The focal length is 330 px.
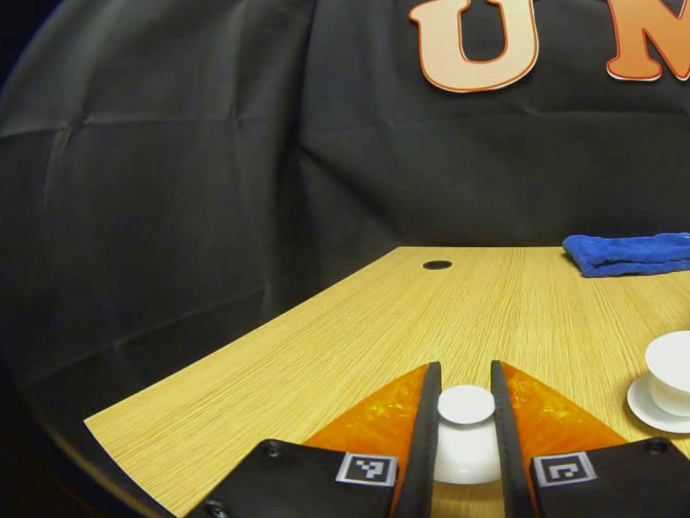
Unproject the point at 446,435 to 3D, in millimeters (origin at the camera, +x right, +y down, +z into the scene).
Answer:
(29, 72, 98)

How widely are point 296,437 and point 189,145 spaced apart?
581mm

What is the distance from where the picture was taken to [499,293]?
0.452 metres

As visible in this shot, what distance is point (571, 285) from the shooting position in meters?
0.424

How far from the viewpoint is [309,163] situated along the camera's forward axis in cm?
84.3

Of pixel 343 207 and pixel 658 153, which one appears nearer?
pixel 658 153

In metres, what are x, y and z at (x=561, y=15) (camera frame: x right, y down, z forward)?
(0.400, -0.599, 0.398)

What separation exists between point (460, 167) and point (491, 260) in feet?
0.797

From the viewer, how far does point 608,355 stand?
0.236 meters

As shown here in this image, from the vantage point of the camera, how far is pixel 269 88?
686 millimetres

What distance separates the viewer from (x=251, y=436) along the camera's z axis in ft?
0.750

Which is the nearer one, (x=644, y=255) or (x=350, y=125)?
(x=644, y=255)

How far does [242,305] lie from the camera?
695 millimetres

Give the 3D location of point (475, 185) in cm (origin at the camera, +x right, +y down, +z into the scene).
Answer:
(27.9, -18.4, 65.6)

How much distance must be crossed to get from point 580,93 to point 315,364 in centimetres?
70.8

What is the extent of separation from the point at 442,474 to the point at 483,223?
69.1 cm

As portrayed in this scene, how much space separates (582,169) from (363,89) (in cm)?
57.4

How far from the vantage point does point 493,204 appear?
64.8cm

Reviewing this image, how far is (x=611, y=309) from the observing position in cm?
32.0

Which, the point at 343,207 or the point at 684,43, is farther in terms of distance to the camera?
the point at 343,207

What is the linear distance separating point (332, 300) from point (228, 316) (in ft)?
0.909
